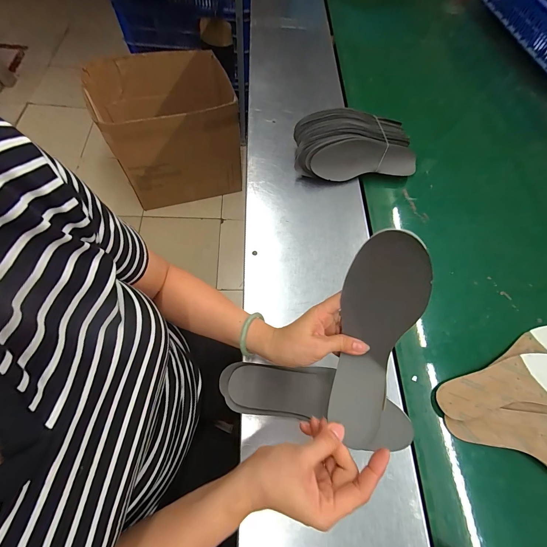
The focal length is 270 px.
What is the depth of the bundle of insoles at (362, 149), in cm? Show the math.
Edges: (295, 165), (415, 154)
Actual span ≈ 25.8 cm
Span in pixels = sqrt((415 - 295)^2 + (165 - 154)^2) = 121 px
Distance from the camera = focal length * actual span / span in pixels = 270 * 25.8 / 121 = 57.6 cm
